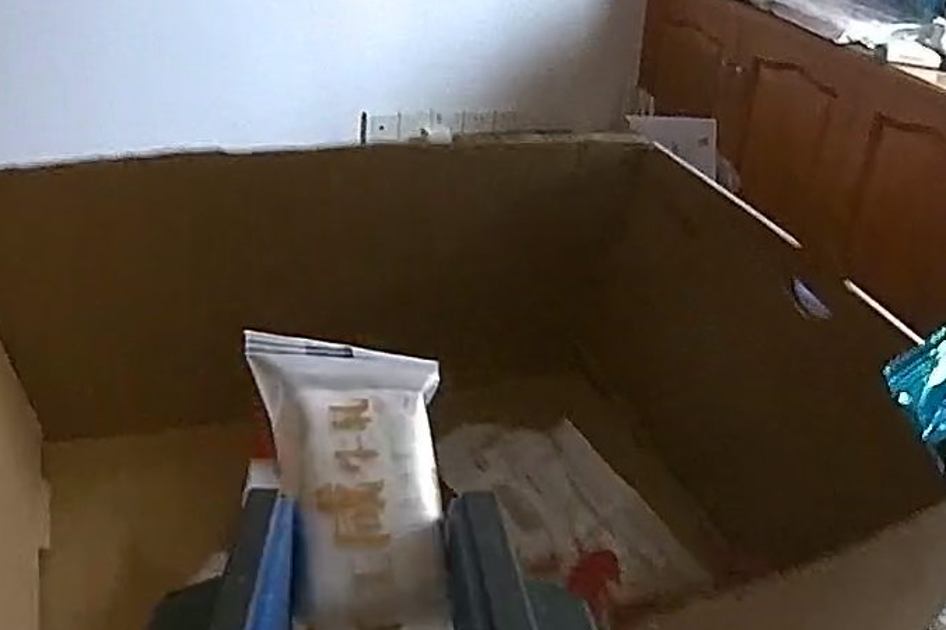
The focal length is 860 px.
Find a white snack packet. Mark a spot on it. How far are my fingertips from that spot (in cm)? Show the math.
Where the fingertips would meet: pixel (377, 521), depth ≈ 13.1 cm
White snack packet: pixel (361, 490), depth ≈ 12.5 cm
Forward = object depth - fingertip depth = 12.5 - 13.1 = -0.6 cm
Right of the fingertips ≈ -0.2 cm
Down from the fingertips ≈ -0.6 cm
Total distance = √(forward² + right² + down²) = √((-0.6)² + (-0.2)² + (-0.6)²) = 0.9 cm
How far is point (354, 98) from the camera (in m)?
2.029
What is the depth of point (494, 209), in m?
0.362
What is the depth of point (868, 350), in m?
0.252
